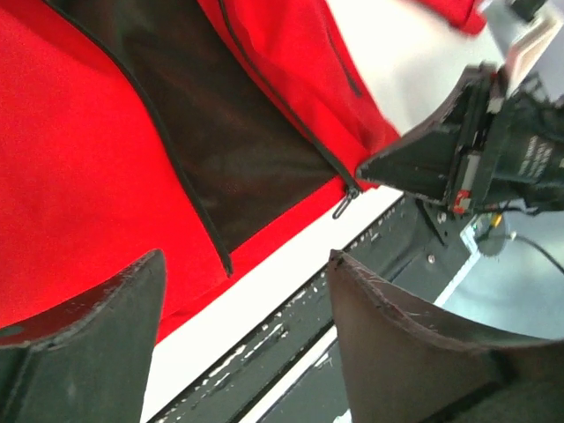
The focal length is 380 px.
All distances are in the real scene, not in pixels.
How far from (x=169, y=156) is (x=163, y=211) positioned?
4.2cm

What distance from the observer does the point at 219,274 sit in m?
0.290

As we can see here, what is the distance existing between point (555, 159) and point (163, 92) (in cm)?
29.8

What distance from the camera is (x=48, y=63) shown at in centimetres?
24.2

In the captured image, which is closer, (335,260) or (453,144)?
(335,260)

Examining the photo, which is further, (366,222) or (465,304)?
(465,304)

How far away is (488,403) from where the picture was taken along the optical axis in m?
0.057

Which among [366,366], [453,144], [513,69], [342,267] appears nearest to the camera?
[366,366]

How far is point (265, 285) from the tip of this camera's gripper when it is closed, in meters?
0.204

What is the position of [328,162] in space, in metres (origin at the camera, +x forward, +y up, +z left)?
(0.373, 0.047, -0.044)

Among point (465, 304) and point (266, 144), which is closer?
point (266, 144)

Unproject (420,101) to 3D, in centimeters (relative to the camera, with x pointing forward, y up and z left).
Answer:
(50.5, 14.2, -17.8)

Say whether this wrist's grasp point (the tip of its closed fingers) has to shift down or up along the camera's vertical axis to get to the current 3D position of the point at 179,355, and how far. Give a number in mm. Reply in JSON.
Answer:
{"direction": "down", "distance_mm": 97}

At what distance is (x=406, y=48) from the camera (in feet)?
1.670

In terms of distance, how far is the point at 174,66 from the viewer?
32.2cm

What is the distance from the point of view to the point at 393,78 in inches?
19.06

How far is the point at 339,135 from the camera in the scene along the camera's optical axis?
356mm

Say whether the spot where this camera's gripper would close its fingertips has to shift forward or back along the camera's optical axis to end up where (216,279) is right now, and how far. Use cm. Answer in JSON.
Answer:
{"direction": "forward", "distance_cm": 14.0}

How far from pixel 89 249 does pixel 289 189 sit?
187mm

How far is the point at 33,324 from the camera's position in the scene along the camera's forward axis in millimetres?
73

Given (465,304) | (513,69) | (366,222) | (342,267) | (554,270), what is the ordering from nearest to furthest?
(342,267)
(513,69)
(366,222)
(465,304)
(554,270)

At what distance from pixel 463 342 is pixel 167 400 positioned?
28.2cm

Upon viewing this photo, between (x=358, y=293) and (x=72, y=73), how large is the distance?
0.813 feet

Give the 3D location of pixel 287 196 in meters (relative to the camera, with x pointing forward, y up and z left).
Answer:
(0.360, 0.015, -0.004)

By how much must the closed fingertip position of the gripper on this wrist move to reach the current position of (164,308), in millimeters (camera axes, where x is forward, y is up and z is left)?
(119, -52, 71)

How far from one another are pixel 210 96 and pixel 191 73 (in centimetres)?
2.5

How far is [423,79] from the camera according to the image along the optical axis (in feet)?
1.691
